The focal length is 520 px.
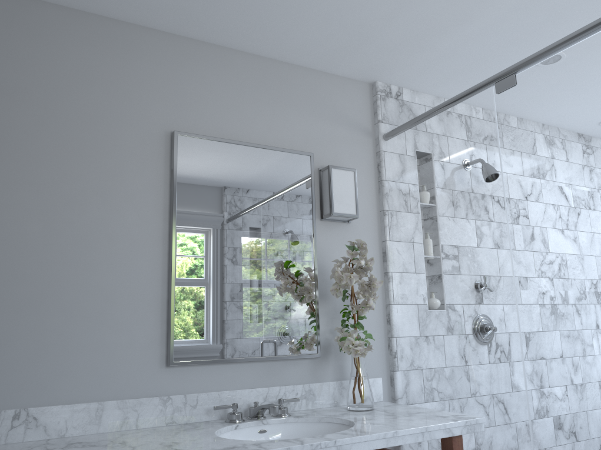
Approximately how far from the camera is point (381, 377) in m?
2.55

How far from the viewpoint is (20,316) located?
1847 millimetres

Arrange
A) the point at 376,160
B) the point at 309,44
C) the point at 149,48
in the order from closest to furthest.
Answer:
1. the point at 149,48
2. the point at 309,44
3. the point at 376,160

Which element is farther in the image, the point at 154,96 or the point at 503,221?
the point at 503,221

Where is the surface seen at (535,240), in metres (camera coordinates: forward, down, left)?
(5.40, 0.16, -2.44)

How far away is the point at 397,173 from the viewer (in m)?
6.54

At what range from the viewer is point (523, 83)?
6.04 meters

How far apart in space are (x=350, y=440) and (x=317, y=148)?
1.44 metres

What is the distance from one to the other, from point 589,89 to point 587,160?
0.80 m

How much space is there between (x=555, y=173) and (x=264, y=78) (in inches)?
177

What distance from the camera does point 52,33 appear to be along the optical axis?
6.86ft

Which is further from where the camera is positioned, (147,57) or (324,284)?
(324,284)

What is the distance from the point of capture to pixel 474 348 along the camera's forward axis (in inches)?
192

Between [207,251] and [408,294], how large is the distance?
3.75m

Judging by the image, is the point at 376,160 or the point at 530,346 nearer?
the point at 376,160

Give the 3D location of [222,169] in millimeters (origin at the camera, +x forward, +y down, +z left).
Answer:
(2313, -248, 347)

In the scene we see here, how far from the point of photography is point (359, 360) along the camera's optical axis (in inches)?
89.8

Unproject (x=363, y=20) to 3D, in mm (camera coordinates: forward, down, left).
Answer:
(2294, -900, -277)

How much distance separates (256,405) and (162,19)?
167 cm

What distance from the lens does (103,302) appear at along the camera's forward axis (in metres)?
1.99

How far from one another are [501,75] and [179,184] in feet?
4.62

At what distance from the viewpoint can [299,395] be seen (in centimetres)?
230

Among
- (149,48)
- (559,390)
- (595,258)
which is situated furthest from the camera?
(595,258)
